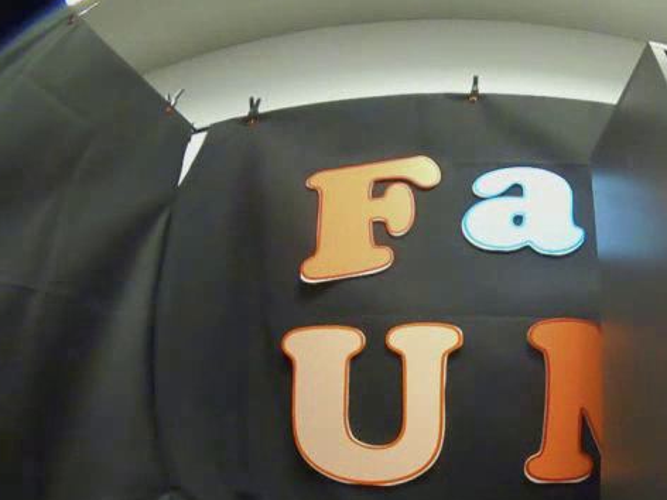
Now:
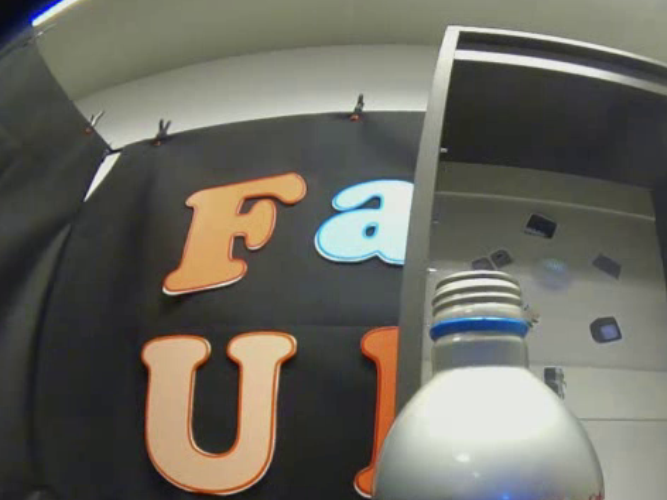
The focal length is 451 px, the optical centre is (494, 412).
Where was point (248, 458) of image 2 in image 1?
[414, 449]
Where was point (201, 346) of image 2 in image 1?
[354, 337]
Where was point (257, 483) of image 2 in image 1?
[425, 473]
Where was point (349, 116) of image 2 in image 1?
[467, 98]
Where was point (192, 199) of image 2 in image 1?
[313, 181]
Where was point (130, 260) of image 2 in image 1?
[249, 246]
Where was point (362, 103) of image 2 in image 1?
[477, 85]
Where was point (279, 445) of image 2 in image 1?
[448, 436]
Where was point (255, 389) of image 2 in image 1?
[420, 380]
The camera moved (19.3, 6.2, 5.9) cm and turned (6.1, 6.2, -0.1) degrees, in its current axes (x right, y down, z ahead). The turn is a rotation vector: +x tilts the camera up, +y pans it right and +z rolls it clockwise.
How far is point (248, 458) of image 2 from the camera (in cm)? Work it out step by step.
Same point in image 1: (414, 449)
Lens distortion: too large to triangulate
Estimated depth ≈ 66.2 cm
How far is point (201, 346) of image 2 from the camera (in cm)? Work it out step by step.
Same point in image 1: (354, 337)
Lens distortion: too large to triangulate
Estimated depth ≈ 67.7 cm
